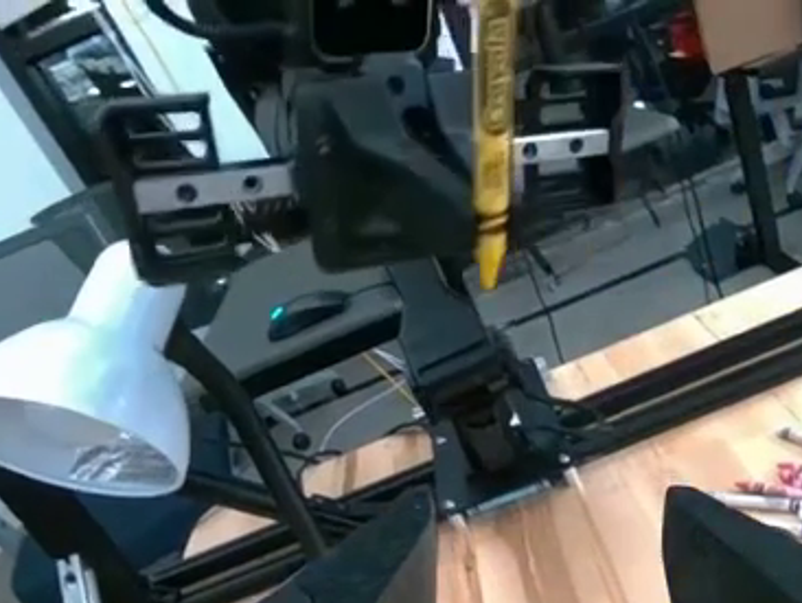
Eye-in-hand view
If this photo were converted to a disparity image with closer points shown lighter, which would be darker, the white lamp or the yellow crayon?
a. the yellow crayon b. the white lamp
b
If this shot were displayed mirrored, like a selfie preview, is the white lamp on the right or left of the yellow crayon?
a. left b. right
b
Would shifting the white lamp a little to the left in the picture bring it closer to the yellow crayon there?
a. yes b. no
b
